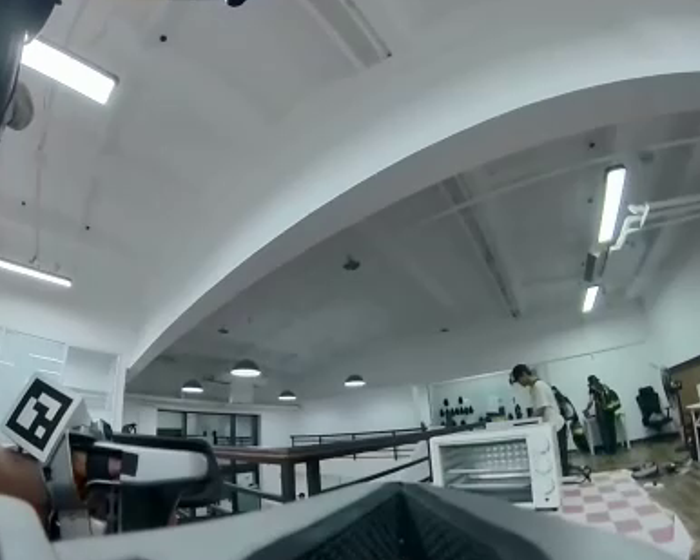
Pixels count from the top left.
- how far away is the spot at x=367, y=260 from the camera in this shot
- It's 424 centimeters away.
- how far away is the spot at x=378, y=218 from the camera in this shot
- It's 350 centimeters away.
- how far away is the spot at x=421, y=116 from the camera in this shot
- It's 127 centimeters away.
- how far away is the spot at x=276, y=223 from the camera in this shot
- It's 177 centimeters away.
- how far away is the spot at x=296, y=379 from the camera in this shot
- It's 737 centimeters away.
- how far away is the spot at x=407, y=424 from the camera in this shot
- It's 546 centimeters away.
